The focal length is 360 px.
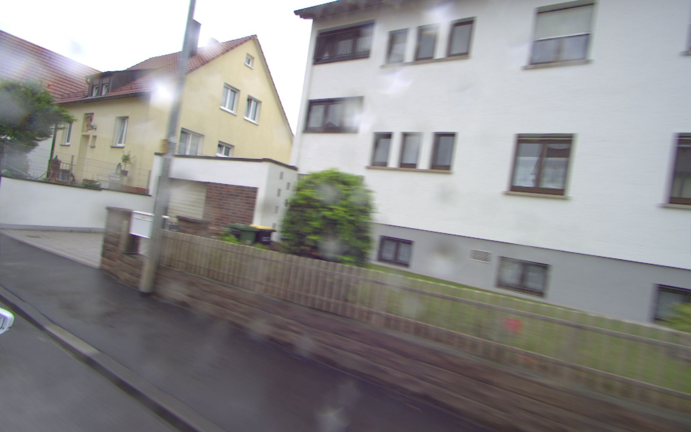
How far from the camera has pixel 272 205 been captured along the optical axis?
409 inches

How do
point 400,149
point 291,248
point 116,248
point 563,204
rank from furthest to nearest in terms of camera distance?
point 400,149, point 563,204, point 116,248, point 291,248

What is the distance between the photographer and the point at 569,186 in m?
7.13

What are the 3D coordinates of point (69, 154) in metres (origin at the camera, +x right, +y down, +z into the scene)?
(-14.60, -3.57, 18.66)

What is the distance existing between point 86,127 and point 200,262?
18012 millimetres

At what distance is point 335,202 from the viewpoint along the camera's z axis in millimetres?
4111

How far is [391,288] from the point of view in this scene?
5.31m

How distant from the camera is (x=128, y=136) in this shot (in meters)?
15.4

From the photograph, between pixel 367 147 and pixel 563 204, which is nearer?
pixel 563 204

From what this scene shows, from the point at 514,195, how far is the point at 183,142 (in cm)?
1626

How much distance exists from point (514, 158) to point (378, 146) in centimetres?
361

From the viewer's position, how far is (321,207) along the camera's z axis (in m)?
4.07

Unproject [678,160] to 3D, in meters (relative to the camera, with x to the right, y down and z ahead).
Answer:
(6.11, -1.16, 6.54)

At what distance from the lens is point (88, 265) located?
22.5 feet

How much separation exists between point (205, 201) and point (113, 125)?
826 centimetres

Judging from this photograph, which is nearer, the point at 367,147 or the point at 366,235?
the point at 366,235

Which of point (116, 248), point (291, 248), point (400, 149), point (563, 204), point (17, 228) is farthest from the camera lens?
point (17, 228)

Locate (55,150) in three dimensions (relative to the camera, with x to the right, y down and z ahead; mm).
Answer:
(-16214, -4038, 19726)

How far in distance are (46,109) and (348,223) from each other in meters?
11.7

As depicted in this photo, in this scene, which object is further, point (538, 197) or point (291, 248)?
point (538, 197)

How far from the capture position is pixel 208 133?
673 inches

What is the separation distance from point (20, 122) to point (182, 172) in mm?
4488

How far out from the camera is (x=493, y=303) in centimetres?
519
